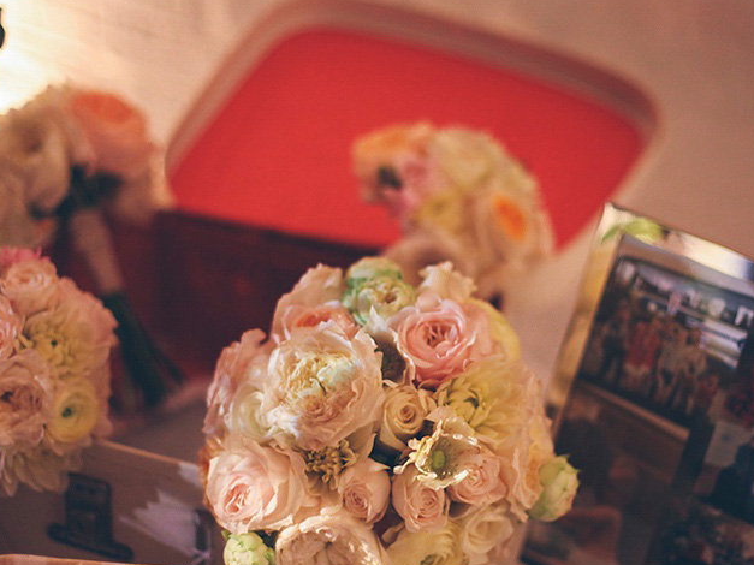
Seen from the camera, the bouquet of pale roses at (377, 438) lies at a depth of 81.6 cm.
The distance separating the bouquet of pale roses at (377, 438) and the spot at pixel (40, 417) is roughly 19.8 cm.
Going straight from the spot at pixel (724, 512) to the spot at pixel (40, 159) covers 53.9 cm.
